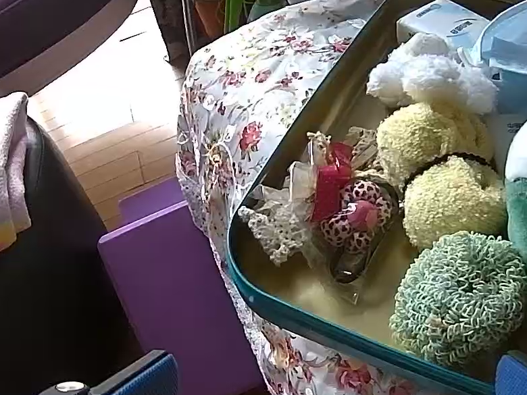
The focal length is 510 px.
Since the green knitted puff at pixel column 460, row 299 won't move, the purple block at pixel column 173, row 285 must go to the right in the image to meet it.
The teal tin tray at pixel column 315, row 296, as compared with the purple block at pixel column 173, row 285, is found further to the right in the image.
The vertical direction in the picture that takes the leopard-print bow at pixel column 355, row 211 to the purple block at pixel column 173, row 285 is down.
the depth move for the leopard-print bow at pixel column 355, row 211 to reach the purple block at pixel column 173, row 285, relative to the camera, is farther
the purple block at pixel column 173, row 285 is the destination; in depth from the camera, the green knitted puff at pixel column 460, row 299 goes farther
To reach the green knitted puff at pixel column 460, row 299, the leopard-print bow at pixel column 355, row 211 would have to move horizontally in the image, toward the right.
In this shot, the vertical image direction of the green knitted puff at pixel column 460, row 299 with respect to the leopard-print bow at pixel column 355, row 211 is down.
